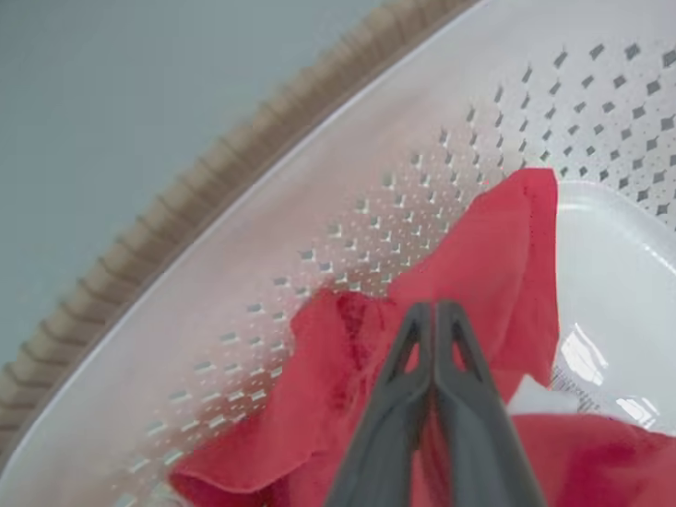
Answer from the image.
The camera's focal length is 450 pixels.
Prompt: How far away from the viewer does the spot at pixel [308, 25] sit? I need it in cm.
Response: ~30.2 cm

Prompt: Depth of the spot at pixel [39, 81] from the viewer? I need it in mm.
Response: ~333 mm

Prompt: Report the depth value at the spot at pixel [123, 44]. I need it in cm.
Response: ~32.5 cm

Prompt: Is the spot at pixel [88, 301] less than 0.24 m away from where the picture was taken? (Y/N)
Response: Y

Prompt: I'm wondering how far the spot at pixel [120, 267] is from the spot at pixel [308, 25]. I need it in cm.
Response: ~23.1 cm

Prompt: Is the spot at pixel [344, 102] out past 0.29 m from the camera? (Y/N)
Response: N

